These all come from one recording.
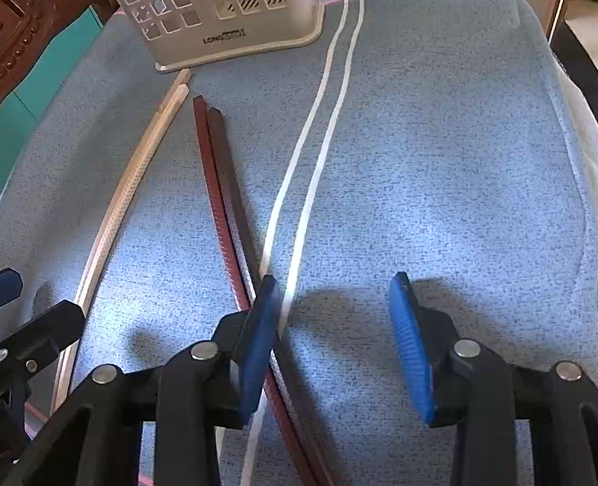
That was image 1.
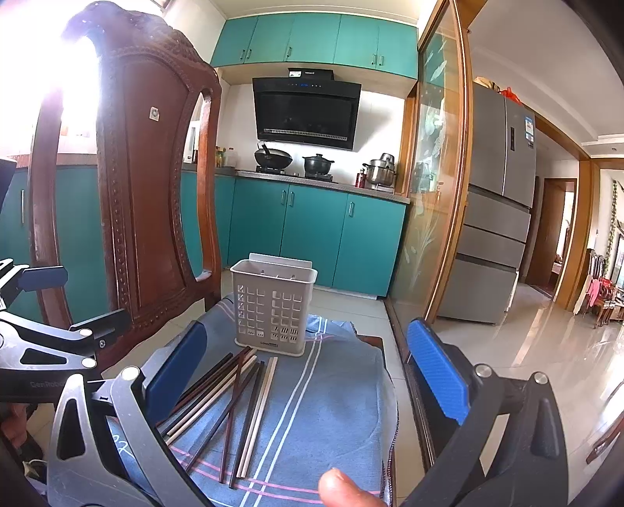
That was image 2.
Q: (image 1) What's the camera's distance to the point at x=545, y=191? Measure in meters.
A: 0.120
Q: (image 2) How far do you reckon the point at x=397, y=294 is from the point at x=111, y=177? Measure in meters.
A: 1.607
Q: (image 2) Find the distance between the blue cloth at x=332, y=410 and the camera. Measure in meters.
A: 0.295
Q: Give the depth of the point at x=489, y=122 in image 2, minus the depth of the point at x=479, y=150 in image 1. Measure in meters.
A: 1.043
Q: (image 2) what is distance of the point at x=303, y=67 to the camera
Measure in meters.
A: 1.578
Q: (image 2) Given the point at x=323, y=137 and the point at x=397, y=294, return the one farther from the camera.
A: point at x=323, y=137
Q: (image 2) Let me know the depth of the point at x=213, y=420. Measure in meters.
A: 0.245
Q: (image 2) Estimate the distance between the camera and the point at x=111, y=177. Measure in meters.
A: 0.237
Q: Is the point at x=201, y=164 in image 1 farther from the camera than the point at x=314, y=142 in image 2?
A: No
